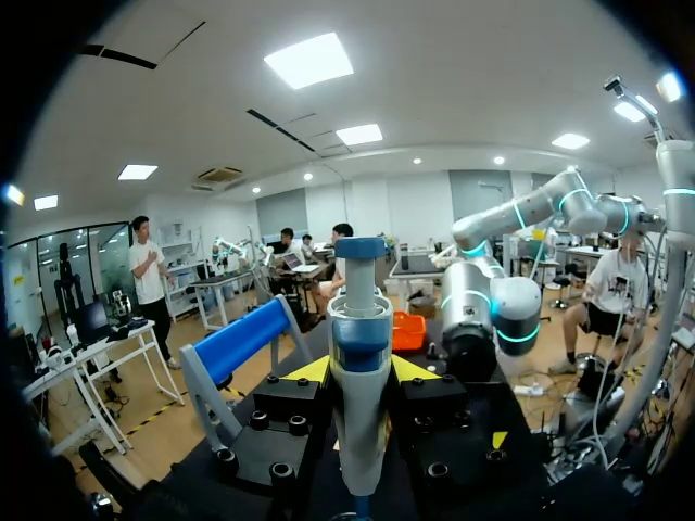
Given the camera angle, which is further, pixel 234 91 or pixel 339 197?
pixel 339 197

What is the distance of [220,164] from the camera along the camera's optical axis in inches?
118.28

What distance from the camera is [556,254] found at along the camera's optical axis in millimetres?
2964

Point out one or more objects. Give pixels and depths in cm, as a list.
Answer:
- pipette (361,358): 7.7 cm

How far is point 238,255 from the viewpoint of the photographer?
8.870ft

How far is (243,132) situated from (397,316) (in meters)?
2.85

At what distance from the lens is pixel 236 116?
182.0 centimetres

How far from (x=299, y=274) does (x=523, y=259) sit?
2.70 m

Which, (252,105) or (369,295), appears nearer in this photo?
(369,295)

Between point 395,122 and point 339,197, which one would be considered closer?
point 395,122

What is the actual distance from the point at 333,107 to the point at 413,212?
3586 millimetres

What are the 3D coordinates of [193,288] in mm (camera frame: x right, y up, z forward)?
(-3199, -319, 3636)

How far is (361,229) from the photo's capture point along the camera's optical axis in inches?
216.01

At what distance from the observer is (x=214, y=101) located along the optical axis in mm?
1400

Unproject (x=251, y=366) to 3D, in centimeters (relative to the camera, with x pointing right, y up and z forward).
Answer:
(-108.1, -95.2, 200.3)

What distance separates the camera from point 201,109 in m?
1.43

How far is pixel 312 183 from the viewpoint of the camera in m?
5.47

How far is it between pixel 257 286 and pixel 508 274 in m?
3.22
